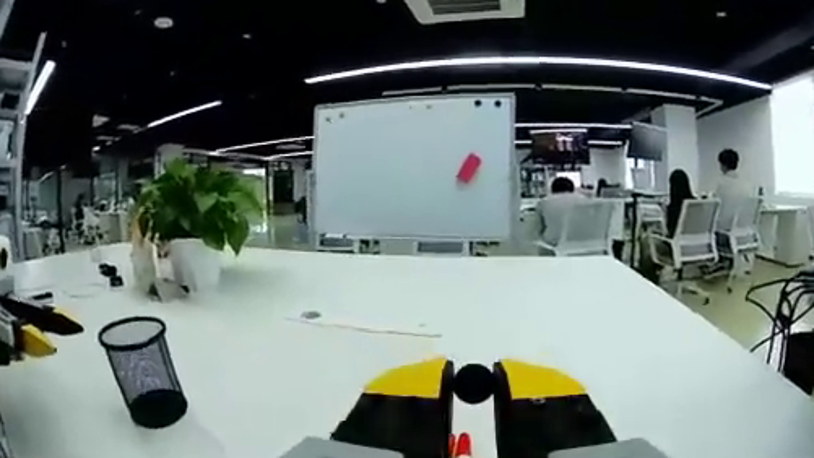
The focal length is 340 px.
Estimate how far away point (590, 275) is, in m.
0.847
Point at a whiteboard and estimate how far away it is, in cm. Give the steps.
Position in the image: (387, 155)
Edge pixels: (415, 98), (415, 237)
Apparent size = 237 − 98 = 139 px
Real size ≈ 61.6 cm
Depth = focal length × real size / apparent size = 340 × 61.6 / 139 = 150.7 cm
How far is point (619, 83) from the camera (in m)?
4.644
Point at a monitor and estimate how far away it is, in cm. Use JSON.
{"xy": [647, 143], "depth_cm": 354.9}
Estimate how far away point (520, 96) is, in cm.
514.1
